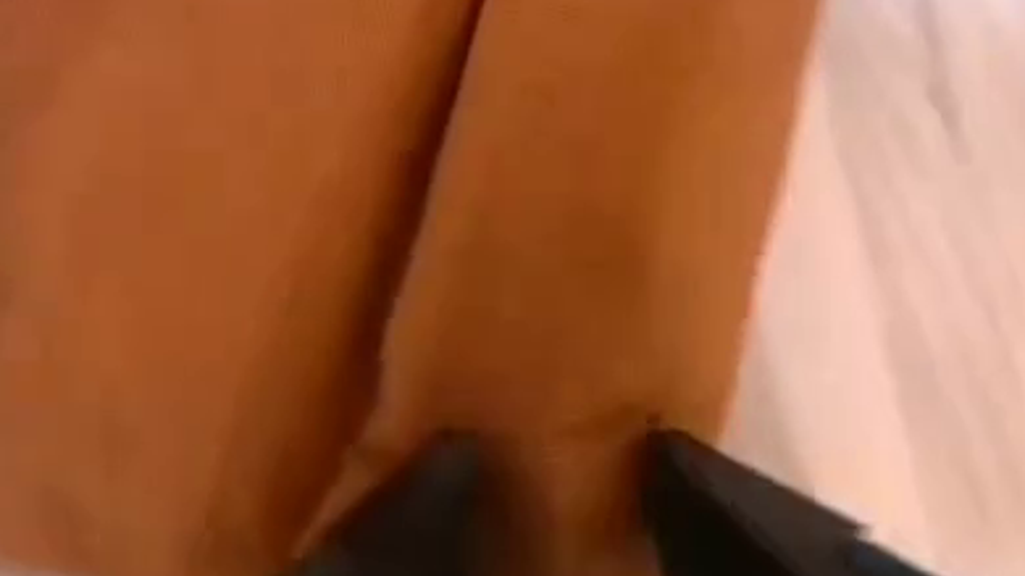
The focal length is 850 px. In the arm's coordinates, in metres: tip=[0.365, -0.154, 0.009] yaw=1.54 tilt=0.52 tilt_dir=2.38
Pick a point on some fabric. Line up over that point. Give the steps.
Fabric: at (195, 172)
Where the gripper would land: (564, 488)
Gap right in the image ≈ -0.044 m
Gap up in the image ≈ 0.040 m
Image right, in the arm's axes = (cos(yaw), sin(yaw)) = (cos(1.54), sin(1.54)) = (0.031, 1.000)
Image up, in the arm's axes = (-sin(yaw), cos(yaw)) = (-1.000, 0.031)
Move = gap right × image right + gap up × image up = -0.044 × (0.031, 1.000) + 0.040 × (-1.000, 0.031) = (-0.041, -0.043) m
New position = tip + move = (0.365, -0.154) + (-0.041, -0.043) = (0.324, -0.197) m
Distance to move = √((-0.041)² + (-0.043)²) = 0.059 m
Already lined up (within 0.02 m)? 0.059 ≥ 0.02, so no
